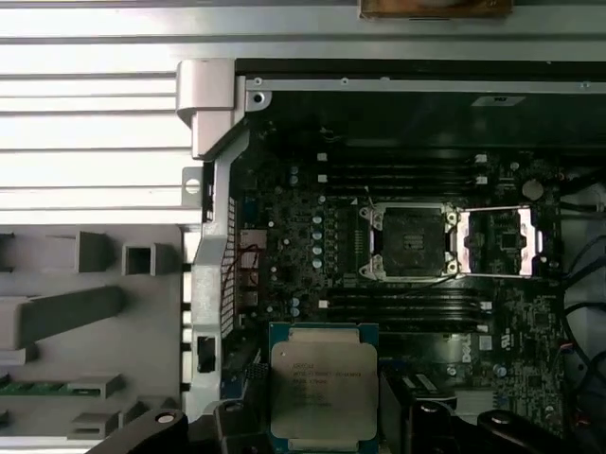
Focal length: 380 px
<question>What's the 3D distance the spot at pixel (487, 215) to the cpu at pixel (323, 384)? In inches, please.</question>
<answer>Just about 11.0 inches.</answer>
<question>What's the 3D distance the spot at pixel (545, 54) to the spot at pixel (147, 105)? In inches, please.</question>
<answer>Just about 16.6 inches.</answer>
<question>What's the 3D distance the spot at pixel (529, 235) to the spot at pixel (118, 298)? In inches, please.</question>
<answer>Just about 15.0 inches.</answer>
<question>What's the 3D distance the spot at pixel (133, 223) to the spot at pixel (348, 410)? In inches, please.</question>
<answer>Just about 12.1 inches.</answer>
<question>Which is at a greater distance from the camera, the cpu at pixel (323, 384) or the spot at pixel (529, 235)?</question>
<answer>The spot at pixel (529, 235) is further.</answer>
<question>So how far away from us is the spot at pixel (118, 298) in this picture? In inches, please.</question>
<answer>Around 14.6 inches.</answer>
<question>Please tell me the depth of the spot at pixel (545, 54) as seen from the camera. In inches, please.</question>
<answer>It's roughly 15.3 inches from the lens.</answer>
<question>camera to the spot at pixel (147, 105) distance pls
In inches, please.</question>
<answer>Depth: 15.3 inches.</answer>
